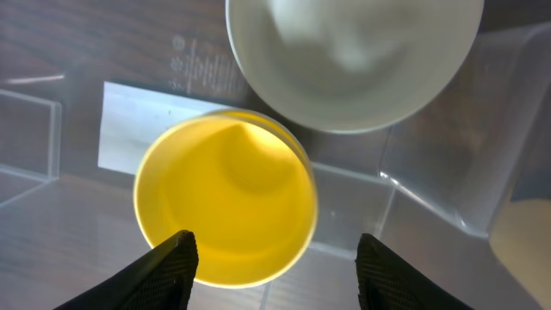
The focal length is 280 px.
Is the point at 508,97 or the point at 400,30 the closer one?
the point at 400,30

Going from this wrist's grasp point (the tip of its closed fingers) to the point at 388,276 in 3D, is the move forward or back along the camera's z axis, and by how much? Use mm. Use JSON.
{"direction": "back", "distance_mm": 26}

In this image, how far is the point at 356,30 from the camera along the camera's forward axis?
18.2cm

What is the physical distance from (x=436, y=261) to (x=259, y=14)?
23.1 centimetres

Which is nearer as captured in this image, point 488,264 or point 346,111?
point 346,111

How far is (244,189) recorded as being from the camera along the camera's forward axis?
212 millimetres

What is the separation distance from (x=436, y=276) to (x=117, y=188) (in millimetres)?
278

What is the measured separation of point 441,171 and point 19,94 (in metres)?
0.343

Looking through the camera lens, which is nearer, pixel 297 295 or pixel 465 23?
pixel 465 23

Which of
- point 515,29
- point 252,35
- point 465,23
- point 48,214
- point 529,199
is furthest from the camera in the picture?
point 48,214

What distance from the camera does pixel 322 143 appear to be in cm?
21.4

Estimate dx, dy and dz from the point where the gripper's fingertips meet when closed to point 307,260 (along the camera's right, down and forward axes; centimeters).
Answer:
(3.0, 5.6, 14.2)

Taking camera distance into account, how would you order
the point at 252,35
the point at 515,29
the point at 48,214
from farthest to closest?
1. the point at 48,214
2. the point at 515,29
3. the point at 252,35

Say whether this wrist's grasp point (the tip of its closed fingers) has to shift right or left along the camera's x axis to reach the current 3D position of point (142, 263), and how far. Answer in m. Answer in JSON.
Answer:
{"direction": "left", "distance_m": 0.033}

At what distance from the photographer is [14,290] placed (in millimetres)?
273

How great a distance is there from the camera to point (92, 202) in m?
0.242

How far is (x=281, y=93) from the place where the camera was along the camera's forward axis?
0.159 m

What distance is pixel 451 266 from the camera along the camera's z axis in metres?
0.227

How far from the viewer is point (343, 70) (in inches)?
7.38

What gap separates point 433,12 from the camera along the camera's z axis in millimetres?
153

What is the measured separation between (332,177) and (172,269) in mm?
161

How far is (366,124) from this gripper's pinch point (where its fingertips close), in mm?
86

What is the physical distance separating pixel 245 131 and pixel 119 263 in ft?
0.570

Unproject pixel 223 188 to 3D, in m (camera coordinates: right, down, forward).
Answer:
(-0.036, 0.025, 0.204)

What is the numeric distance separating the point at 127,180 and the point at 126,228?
4.5 cm

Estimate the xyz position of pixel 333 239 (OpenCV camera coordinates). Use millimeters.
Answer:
(50, 71, 230)

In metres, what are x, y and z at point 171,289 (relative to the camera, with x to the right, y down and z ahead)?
(-0.028, 0.038, 0.077)
